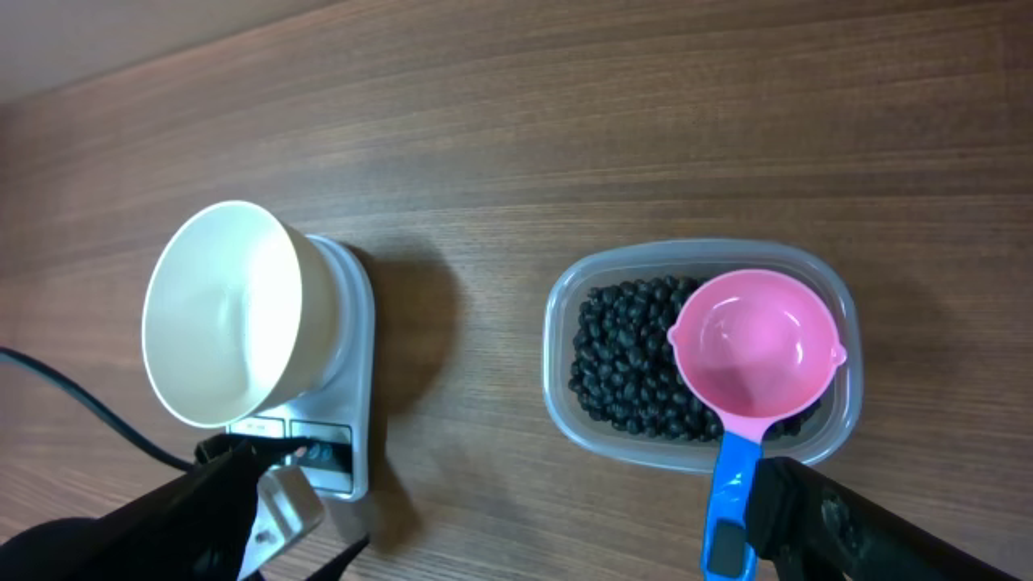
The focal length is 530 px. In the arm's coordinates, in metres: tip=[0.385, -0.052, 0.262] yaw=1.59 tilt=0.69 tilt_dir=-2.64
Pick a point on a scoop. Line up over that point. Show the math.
Scoop: pixel (751, 336)
Going straight down, the gripper lands at: (652, 414)
Offset right in the picture ≈ 0.054 m
Offset up in the picture ≈ 0.042 m
Picture right, in the arm's axes = (cos(yaw), sin(yaw)) = (cos(1.59), sin(1.59)) = (-0.019, 1.000)
Picture up, in the arm's axes = (-sin(yaw), cos(yaw)) = (-1.000, -0.019)
Move = offset right × picture right + offset up × picture up = 0.054 × (-0.019, 1.000) + 0.042 × (-1.000, -0.019) = (-0.043, 0.053) m
New position = tip + move = (0.385, -0.052) + (-0.043, 0.053) = (0.342, 0.001) m
Length of the move = √((-0.043)² + 0.053²) = 0.068 m
Lined up already (within 0.02 m)? 0.068 ≥ 0.02, so no
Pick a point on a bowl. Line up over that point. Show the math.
Bowl: pixel (701, 259)
Going straight down, the gripper lands at: (652, 414)
Offset right in the picture ≈ 0.031 m
Offset up in the picture ≈ 0.084 m
Picture right, in the arm's axes = (cos(yaw), sin(yaw)) = (cos(1.59), sin(1.59)) = (-0.019, 1.000)
Picture up, in the arm's axes = (-sin(yaw), cos(yaw)) = (-1.000, -0.019)
Move = offset right × picture right + offset up × picture up = 0.031 × (-0.019, 1.000) + 0.084 × (-1.000, -0.019) = (-0.085, 0.029) m
New position = tip + move = (0.385, -0.052) + (-0.085, 0.029) = (0.300, -0.023) m
Length of the move = √((-0.085)² + 0.029²) = 0.090 m
Lined up already (within 0.02 m)? 0.090 ≥ 0.02, so no
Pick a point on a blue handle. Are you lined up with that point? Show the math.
Blue handle: pixel (730, 555)
Going straight down, the gripper lands at: (652, 414)
Offset right in the picture ≈ 0.037 m
Offset up in the picture ≈ -0.065 m
Picture right, in the arm's axes = (cos(yaw), sin(yaw)) = (cos(1.59), sin(1.59)) = (-0.019, 1.000)
Picture up, in the arm's axes = (-sin(yaw), cos(yaw)) = (-1.000, -0.019)
Move = offset right × picture right + offset up × picture up = 0.037 × (-0.019, 1.000) + (-0.065) × (-1.000, -0.019) = (0.064, 0.038) m
New position = tip + move = (0.385, -0.052) + (0.064, 0.038) = (0.449, -0.014) m
Length of the move = √(0.064² + 0.038²) = 0.074 m
Lined up (within 0.02 m)? 0.074 ≥ 0.02, so no
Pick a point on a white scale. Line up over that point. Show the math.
White scale: pixel (325, 417)
Going straight down, the gripper lands at: (652, 414)
Offset right in the picture ≈ -0.265 m
Offset up in the picture ≈ -0.011 m
Picture right, in the arm's axes = (cos(yaw), sin(yaw)) = (cos(1.59), sin(1.59)) = (-0.019, 1.000)
Picture up, in the arm's axes = (-sin(yaw), cos(yaw)) = (-1.000, -0.019)
Move = offset right × picture right + offset up × picture up = -0.265 × (-0.019, 1.000) + (-0.011) × (-1.000, -0.019) = (0.016, -0.265) m
New position = tip + move = (0.385, -0.052) + (0.016, -0.265) = (0.401, -0.317) m
Length of the move = √(0.016² + (-0.265)²) = 0.265 m
Lined up already (within 0.02 m)? 0.265 ≥ 0.02, so no
